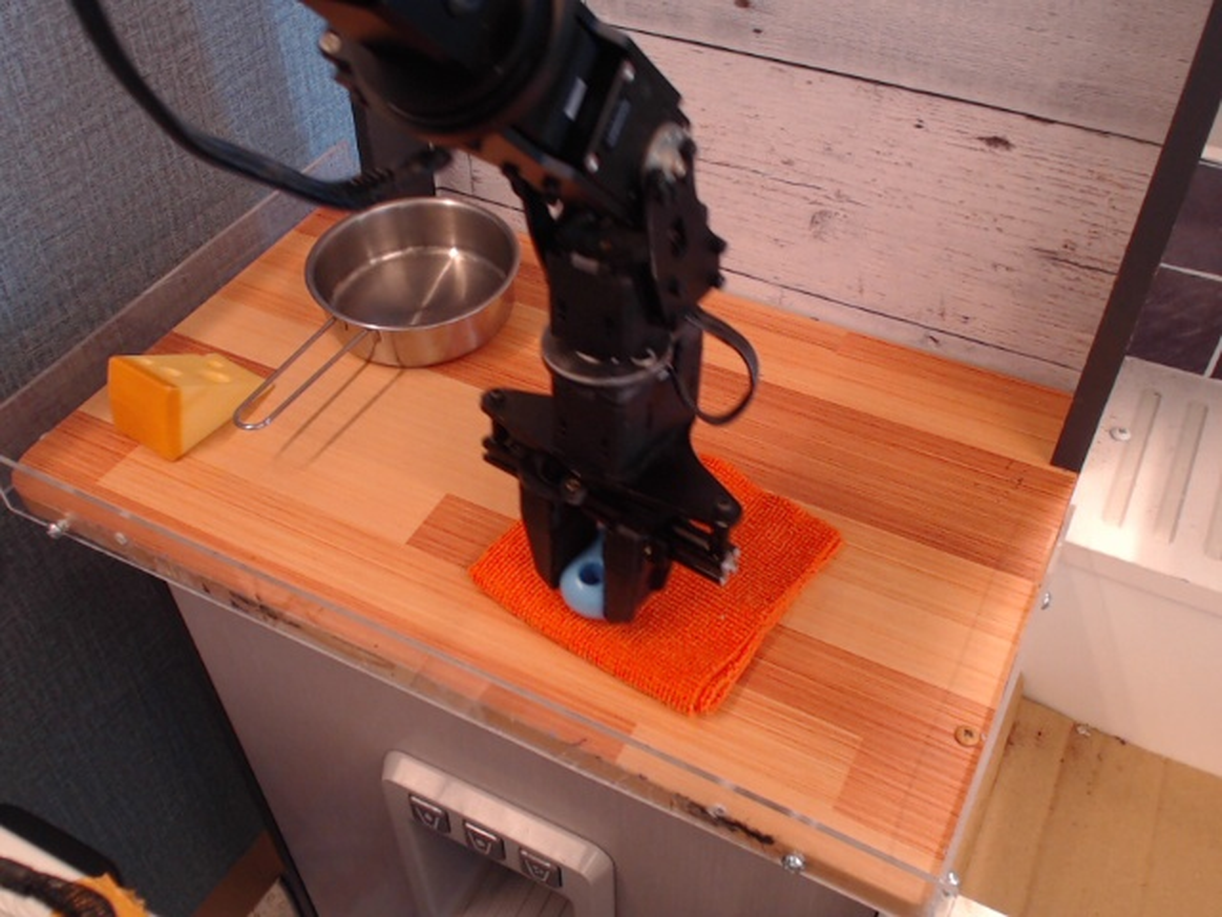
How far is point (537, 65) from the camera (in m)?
0.23
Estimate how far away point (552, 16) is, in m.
0.23
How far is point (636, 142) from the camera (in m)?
0.28
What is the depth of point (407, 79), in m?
0.23
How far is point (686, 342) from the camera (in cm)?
36.5
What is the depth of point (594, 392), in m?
0.35
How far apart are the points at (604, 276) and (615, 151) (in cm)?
5.0
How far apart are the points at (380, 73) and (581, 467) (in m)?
0.17
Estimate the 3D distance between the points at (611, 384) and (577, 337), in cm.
1.8
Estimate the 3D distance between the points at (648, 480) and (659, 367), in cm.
4.3
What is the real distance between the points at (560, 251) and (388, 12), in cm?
13.1
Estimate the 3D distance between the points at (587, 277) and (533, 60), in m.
0.10
